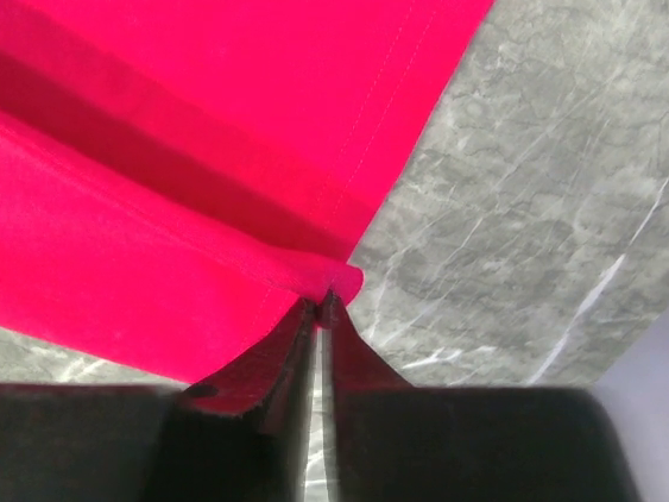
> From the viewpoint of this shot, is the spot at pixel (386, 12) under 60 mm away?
No.
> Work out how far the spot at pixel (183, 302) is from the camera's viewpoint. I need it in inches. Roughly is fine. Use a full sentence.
The estimated depth of the spot at pixel (183, 302) from the camera is 7 in.
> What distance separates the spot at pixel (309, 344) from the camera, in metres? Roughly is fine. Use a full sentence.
Looking through the camera, the spot at pixel (309, 344) is about 0.10 m away.
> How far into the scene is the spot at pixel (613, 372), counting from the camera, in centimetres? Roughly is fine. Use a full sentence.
The spot at pixel (613, 372) has a depth from the camera of 22 cm.
